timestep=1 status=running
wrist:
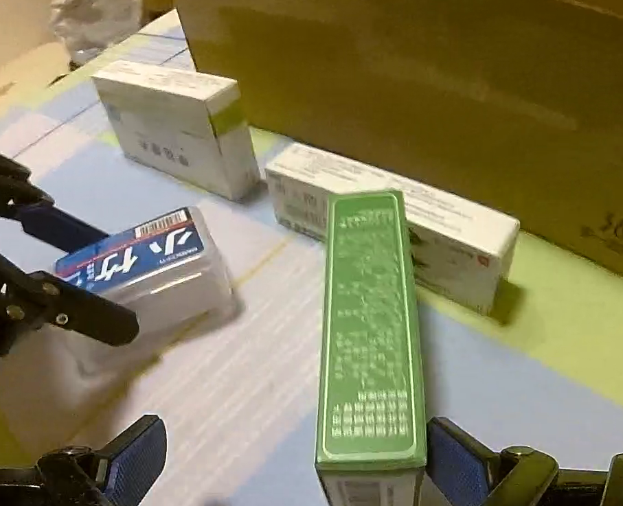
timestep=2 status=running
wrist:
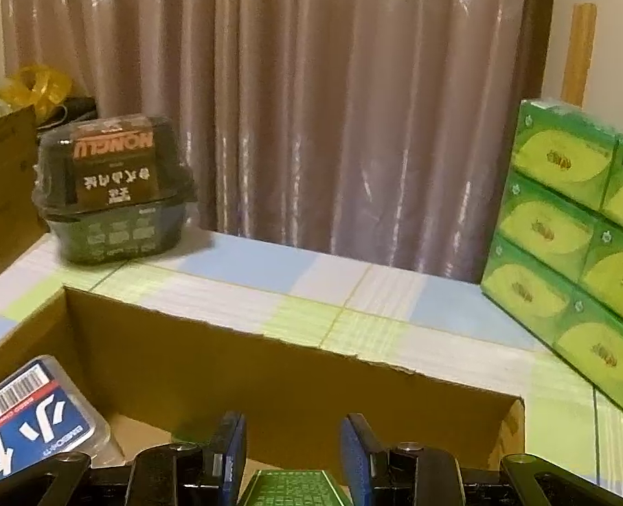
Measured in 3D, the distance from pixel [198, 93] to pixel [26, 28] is 33 in.
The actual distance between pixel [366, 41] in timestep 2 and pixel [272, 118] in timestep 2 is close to 14 in.
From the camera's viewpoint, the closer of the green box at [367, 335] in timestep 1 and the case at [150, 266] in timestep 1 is the green box.
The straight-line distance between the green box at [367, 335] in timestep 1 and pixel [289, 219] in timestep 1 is 5 in.
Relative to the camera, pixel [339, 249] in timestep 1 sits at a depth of 7 in.
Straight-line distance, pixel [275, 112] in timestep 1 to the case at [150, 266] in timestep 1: 6 in.
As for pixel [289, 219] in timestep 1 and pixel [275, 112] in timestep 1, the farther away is pixel [275, 112] in timestep 1.
